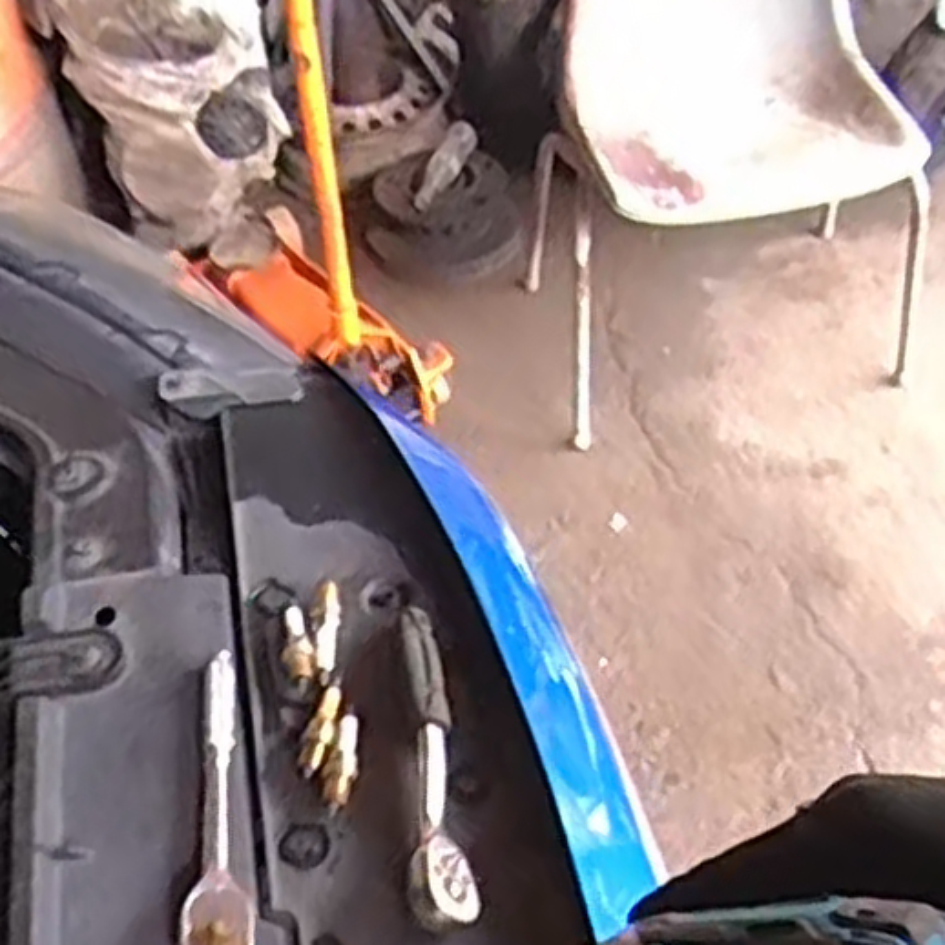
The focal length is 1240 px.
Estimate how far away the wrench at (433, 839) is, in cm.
67.2
